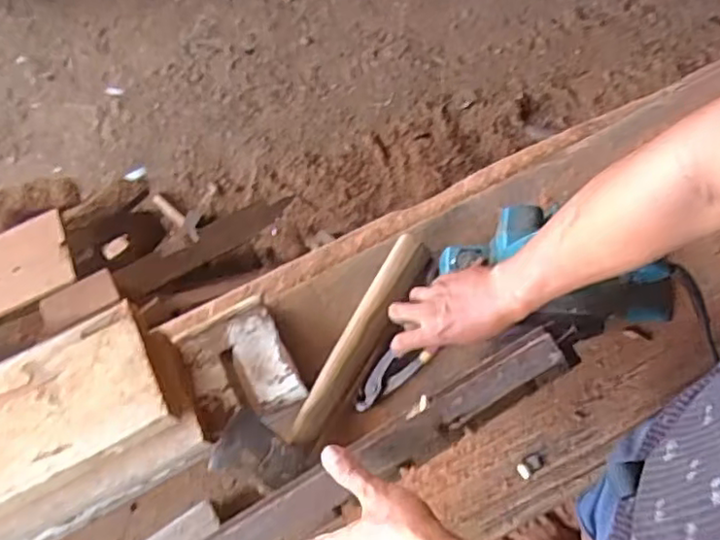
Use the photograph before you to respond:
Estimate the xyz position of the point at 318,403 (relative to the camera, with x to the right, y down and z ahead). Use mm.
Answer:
(-48, 155, 757)

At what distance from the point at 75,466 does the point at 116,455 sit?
39 millimetres

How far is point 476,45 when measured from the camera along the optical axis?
199.1cm

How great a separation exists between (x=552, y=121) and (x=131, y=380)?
1560 mm

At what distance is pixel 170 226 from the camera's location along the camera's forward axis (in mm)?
1886

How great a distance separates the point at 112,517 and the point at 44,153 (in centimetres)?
141.0

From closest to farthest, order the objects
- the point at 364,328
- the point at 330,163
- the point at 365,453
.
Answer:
the point at 365,453 < the point at 364,328 < the point at 330,163

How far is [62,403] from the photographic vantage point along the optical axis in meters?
0.668

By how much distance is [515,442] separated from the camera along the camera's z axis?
749 millimetres

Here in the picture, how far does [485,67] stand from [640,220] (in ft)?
5.212

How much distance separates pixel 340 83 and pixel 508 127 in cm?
52.7

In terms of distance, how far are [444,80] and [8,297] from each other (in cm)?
141.7

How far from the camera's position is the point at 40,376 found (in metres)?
0.682

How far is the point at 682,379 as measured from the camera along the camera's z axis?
755mm

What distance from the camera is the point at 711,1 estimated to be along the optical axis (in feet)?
6.679

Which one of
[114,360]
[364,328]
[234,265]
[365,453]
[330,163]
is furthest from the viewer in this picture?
[330,163]

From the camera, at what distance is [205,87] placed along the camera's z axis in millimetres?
2030

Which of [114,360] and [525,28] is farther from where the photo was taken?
[525,28]

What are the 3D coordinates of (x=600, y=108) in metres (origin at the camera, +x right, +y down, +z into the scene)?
(0.704, -0.473, 1.905)

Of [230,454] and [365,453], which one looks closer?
[365,453]

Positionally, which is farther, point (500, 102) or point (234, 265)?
point (500, 102)

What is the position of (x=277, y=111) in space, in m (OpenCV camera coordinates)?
(-0.250, -0.482, 1.979)

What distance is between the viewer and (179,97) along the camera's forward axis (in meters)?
2.013
